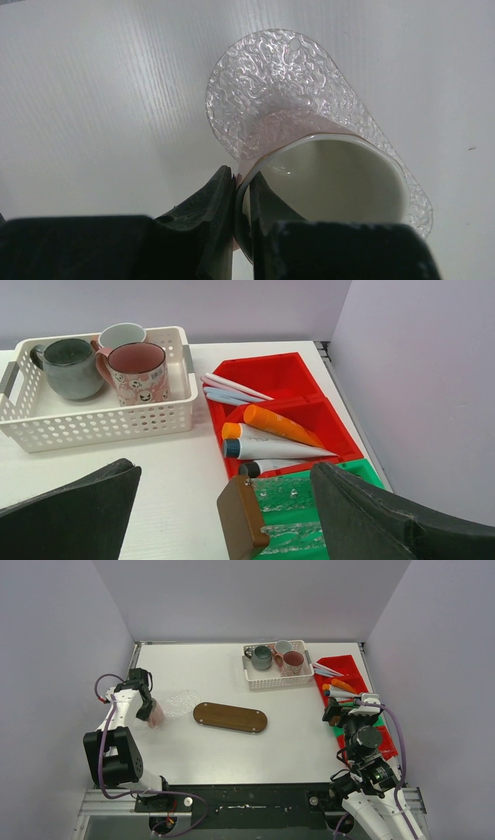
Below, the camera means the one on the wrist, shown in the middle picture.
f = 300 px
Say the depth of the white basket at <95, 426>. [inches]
Approximately 17 inches
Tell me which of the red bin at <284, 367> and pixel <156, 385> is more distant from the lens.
The red bin at <284, 367>
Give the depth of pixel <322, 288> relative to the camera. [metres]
Approximately 0.65 metres
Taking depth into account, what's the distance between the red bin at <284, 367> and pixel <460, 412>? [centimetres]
Approximately 28 centimetres
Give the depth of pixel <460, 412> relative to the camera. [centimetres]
Approximately 42 centimetres
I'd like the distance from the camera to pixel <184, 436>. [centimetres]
Approximately 51 centimetres
